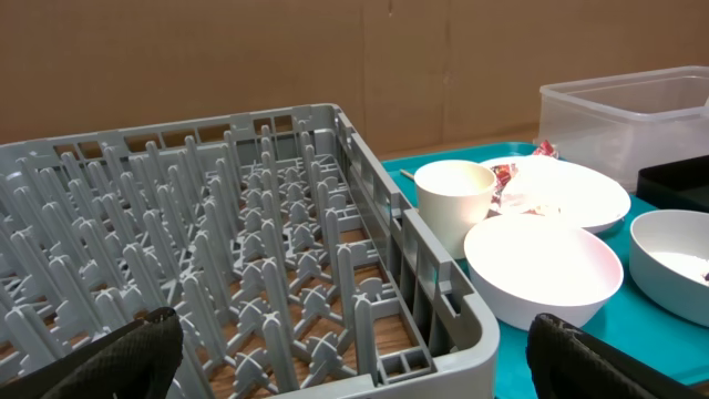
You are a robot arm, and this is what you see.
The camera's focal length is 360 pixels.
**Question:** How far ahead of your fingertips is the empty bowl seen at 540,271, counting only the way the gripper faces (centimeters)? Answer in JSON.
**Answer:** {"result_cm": 20.1}

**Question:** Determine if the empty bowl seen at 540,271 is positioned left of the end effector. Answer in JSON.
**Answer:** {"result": false}

